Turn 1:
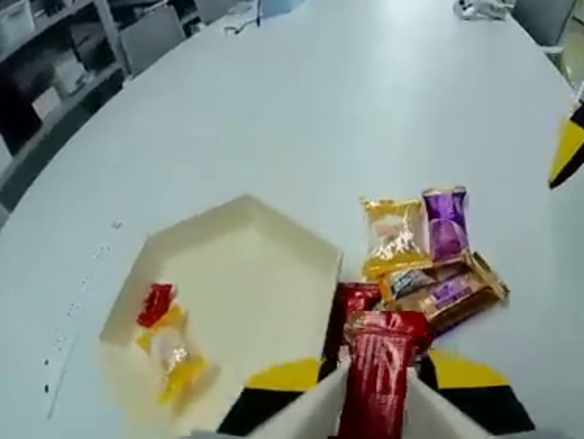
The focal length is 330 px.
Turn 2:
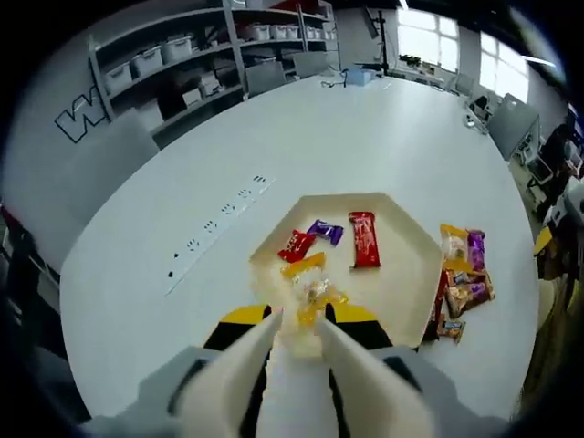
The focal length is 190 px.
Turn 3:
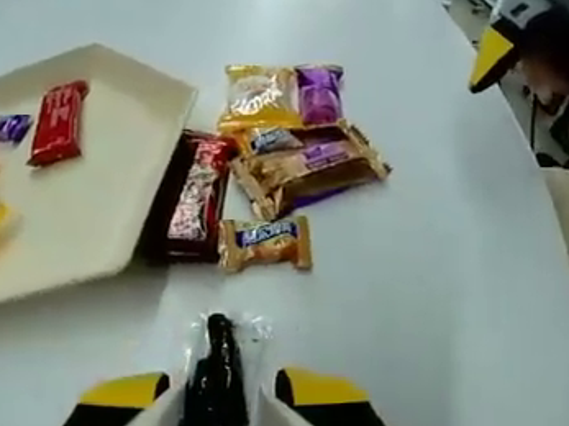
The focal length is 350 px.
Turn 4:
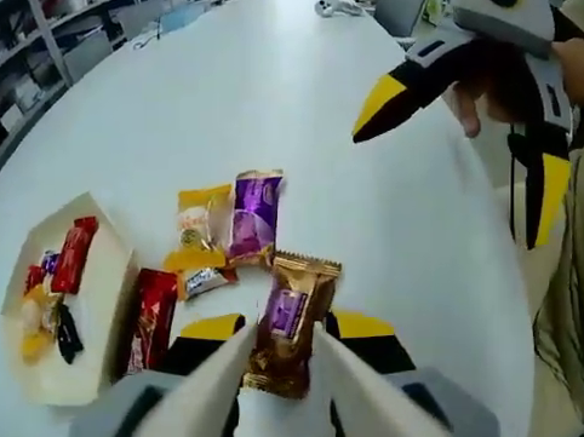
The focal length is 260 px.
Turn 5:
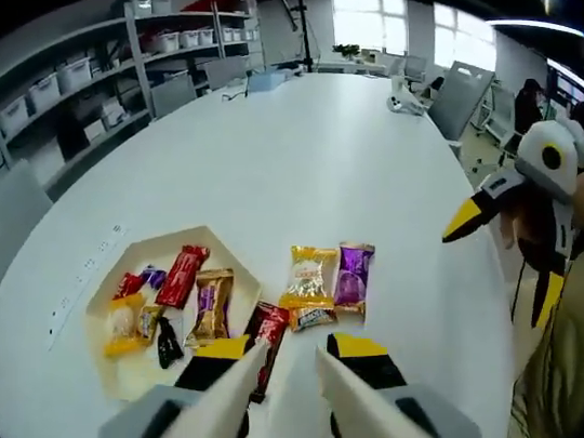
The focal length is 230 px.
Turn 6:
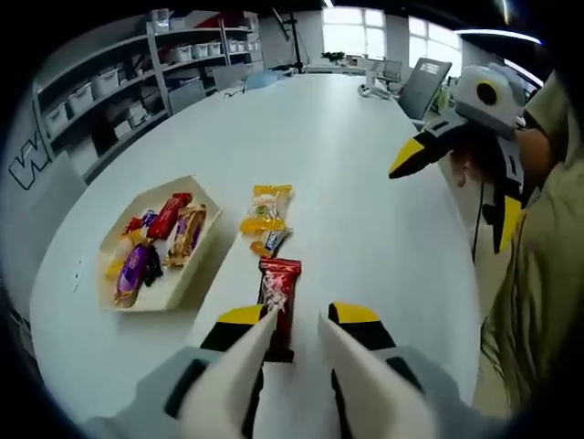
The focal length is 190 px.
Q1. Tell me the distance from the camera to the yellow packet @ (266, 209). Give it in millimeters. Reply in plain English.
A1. I'd estimate 200 mm.

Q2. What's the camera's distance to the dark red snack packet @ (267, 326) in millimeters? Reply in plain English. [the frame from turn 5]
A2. I'd estimate 176 mm.

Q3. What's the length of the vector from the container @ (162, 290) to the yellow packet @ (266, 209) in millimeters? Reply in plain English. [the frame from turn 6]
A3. About 141 mm.

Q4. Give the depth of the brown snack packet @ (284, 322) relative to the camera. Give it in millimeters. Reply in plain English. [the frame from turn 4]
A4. The camera is 133 mm from the brown snack packet @ (284, 322).

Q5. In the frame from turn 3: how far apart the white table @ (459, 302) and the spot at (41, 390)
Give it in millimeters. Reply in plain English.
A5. I'd say 210 mm.

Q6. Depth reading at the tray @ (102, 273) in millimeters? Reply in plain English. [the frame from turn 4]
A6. Close to 167 mm.

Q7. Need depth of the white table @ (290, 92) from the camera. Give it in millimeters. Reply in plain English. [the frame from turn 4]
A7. I'd estimate 286 mm.

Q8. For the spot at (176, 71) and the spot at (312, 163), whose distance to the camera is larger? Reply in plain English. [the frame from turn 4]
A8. The spot at (176, 71) sits farther back.

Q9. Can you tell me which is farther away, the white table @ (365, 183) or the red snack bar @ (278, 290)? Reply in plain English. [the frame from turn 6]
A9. That would be the white table.

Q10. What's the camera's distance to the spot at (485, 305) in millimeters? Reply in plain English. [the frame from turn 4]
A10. It's roughly 129 mm from the lens.

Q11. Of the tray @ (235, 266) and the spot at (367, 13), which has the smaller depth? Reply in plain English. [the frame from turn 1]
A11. The tray @ (235, 266), it seems.

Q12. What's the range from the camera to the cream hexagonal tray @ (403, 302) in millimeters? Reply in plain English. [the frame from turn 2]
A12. Approximately 168 mm.

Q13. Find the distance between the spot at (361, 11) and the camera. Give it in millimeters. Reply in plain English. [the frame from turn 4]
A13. About 515 mm from the camera.

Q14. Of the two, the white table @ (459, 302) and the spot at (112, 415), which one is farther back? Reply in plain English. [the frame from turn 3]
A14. The white table @ (459, 302) sits farther back.

